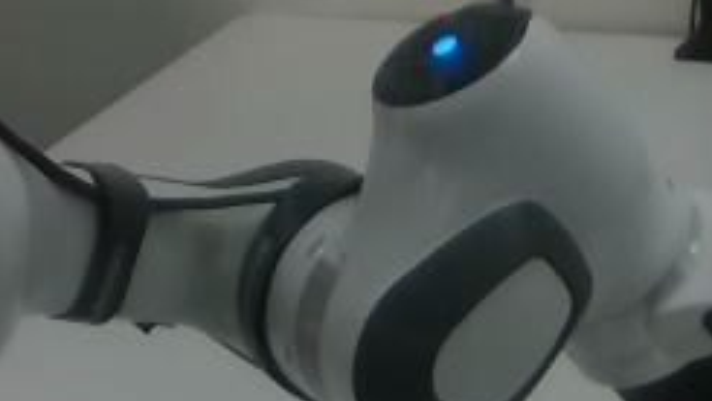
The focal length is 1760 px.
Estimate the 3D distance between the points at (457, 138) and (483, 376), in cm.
9.4
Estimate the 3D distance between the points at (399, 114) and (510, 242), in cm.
6.6
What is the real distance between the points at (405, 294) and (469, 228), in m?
0.037
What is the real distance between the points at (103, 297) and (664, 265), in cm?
23.6
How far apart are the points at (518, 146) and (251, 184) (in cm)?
14.3
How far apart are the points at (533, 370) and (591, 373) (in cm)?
9.1
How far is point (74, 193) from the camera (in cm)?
70.4
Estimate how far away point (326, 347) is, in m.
0.703
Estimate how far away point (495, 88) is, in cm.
67.9
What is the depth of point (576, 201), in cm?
71.2
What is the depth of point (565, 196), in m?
0.709
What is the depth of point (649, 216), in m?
0.742
